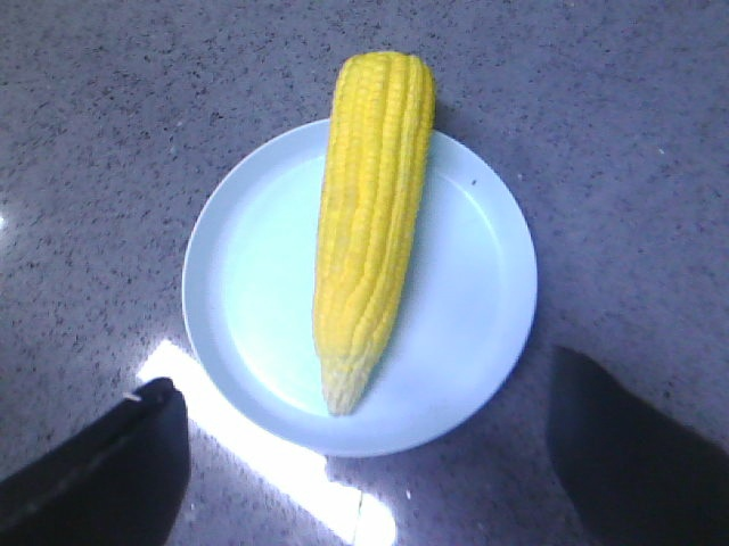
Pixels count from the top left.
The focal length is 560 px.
nearer the camera? pixel column 714, row 120 or pixel column 404, row 121
Answer:
Pixel column 404, row 121
nearer the camera? pixel column 443, row 465 or pixel column 268, row 108
Answer:
Pixel column 443, row 465
What's the spatial distance between pixel column 268, row 108 and pixel column 714, row 120?
Answer:
25.9 cm
